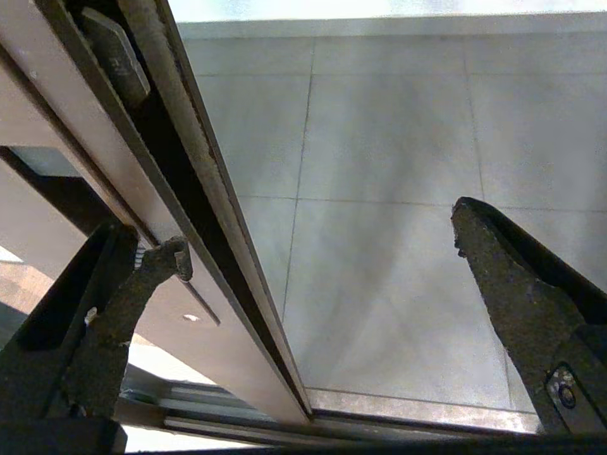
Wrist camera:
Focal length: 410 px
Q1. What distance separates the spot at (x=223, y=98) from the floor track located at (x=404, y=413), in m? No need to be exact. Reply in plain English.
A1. 1.3 meters

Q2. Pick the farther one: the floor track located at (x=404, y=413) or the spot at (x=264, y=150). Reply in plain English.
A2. The spot at (x=264, y=150) is more distant.

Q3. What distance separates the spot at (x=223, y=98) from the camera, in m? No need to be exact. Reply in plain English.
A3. Looks like 1.7 meters.

